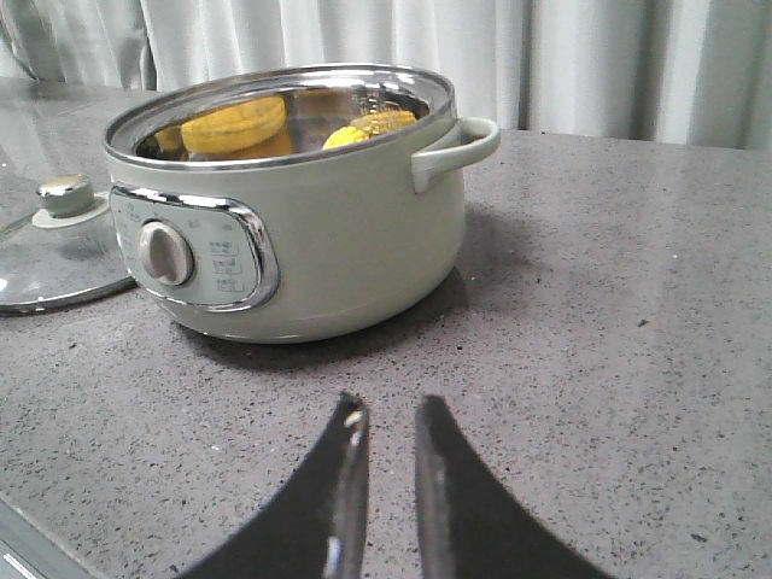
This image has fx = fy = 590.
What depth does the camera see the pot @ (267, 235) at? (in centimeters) The depth is 33.0 centimeters.
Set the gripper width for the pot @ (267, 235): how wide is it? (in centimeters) About 22.3 centimeters.
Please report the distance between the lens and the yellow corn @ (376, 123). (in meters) Its depth is about 0.476 meters.
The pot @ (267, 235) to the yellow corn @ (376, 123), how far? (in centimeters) About 18.7 centimeters apart.
